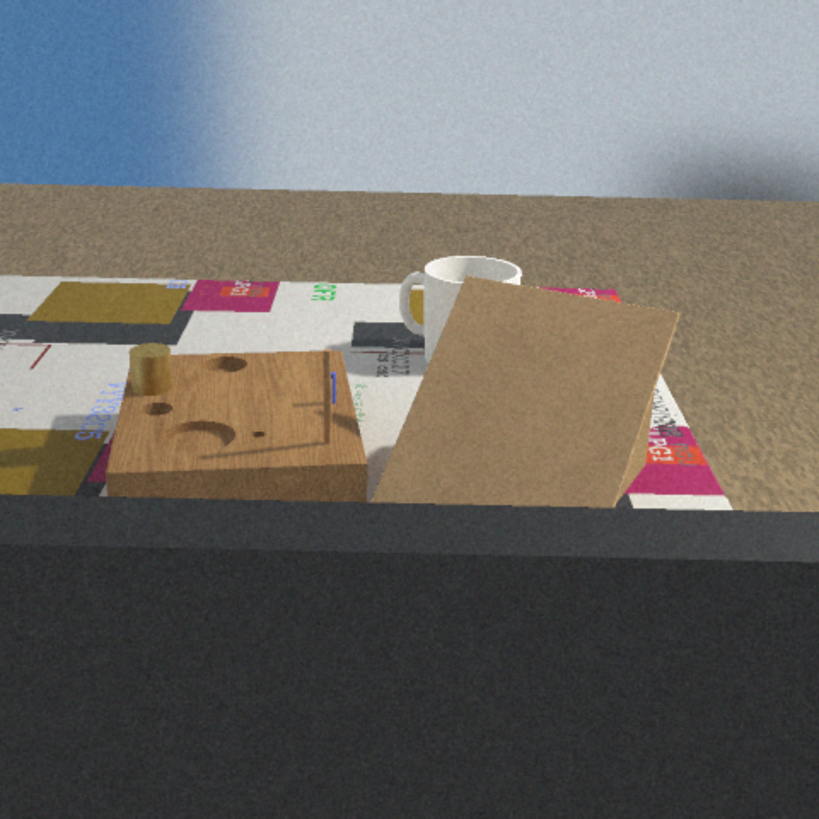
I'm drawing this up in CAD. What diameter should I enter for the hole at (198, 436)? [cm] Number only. 5.1
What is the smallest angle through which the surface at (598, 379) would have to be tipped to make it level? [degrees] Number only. 41
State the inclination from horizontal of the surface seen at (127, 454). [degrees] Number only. 0
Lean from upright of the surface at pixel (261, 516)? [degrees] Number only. 90
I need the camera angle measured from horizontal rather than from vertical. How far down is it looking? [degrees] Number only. 24
